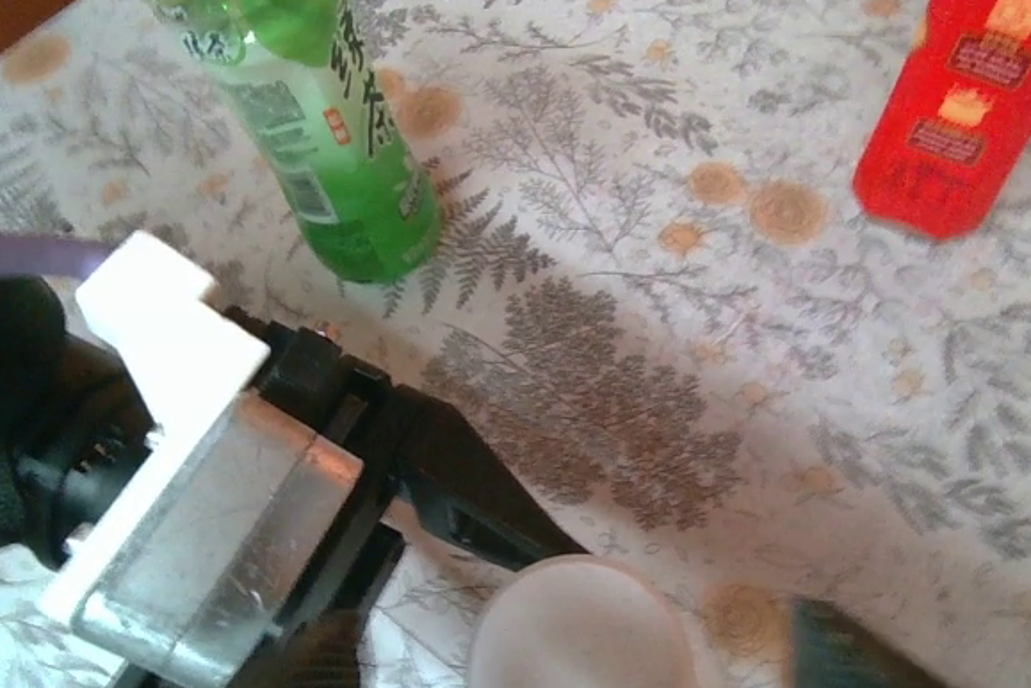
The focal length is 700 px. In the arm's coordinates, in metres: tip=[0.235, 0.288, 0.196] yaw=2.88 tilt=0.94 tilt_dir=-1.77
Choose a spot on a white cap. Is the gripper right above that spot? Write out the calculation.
White cap: at (579, 678)
Going straight down, the gripper lands at: (589, 658)
Gap right in the image ≈ -0.002 m
Gap up in the image ≈ -0.004 m
Image right, in the arm's axes = (cos(yaw), sin(yaw)) = (cos(2.88), sin(2.88)) = (-0.966, 0.259)
Image up, in the arm's axes = (-sin(yaw), cos(yaw)) = (-0.259, -0.966)
Move = gap right × image right + gap up × image up = -0.002 × (-0.966, 0.259) + (-0.004) × (-0.259, -0.966) = (0.003, 0.003) m
Goal = tip + move = (0.235, 0.288) + (0.003, 0.003) = (0.238, 0.291) m
Length of the move = √(0.003² + 0.003²) = 0.004 m
Lined up (within 0.02 m)? 0.004 < 0.02, so yes
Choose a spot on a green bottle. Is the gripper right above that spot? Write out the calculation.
Green bottle: at (332, 134)
Going straight down, the gripper lands at: (589, 658)
Gap right in the image ≈ -0.101 m
Gap up in the image ≈ 0.205 m
Image right, in the arm's axes = (cos(yaw), sin(yaw)) = (cos(2.88), sin(2.88)) = (-0.966, 0.259)
Image up, in the arm's axes = (-sin(yaw), cos(yaw)) = (-0.259, -0.966)
Move = gap right × image right + gap up × image up = -0.101 × (-0.966, 0.259) + 0.205 × (-0.259, -0.966) = (0.044, -0.224) m
Goal = tip + move = (0.235, 0.288) + (0.044, -0.224) = (0.279, 0.064) m
Length of the move = √(0.044² + (-0.224)²) = 0.228 m
Lined up (within 0.02 m)? 0.228 ≥ 0.02, so no
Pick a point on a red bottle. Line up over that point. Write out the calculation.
Red bottle: at (989, 81)
Going straight down, the gripper lands at: (589, 658)
Gap right in the image ≈ 0.150 m
Gap up in the image ≈ 0.208 m
Image right, in the arm's axes = (cos(yaw), sin(yaw)) = (cos(2.88), sin(2.88)) = (-0.966, 0.259)
Image up, in the arm's axes = (-sin(yaw), cos(yaw)) = (-0.259, -0.966)
Move = gap right × image right + gap up × image up = 0.150 × (-0.966, 0.259) + 0.208 × (-0.259, -0.966) = (-0.199, -0.162) m
Goal = tip + move = (0.235, 0.288) + (-0.199, -0.162) = (0.036, 0.126) m
Length of the move = √((-0.199)² + (-0.162)²) = 0.257 m
Already lined up (within 0.02 m)? 0.257 ≥ 0.02, so no
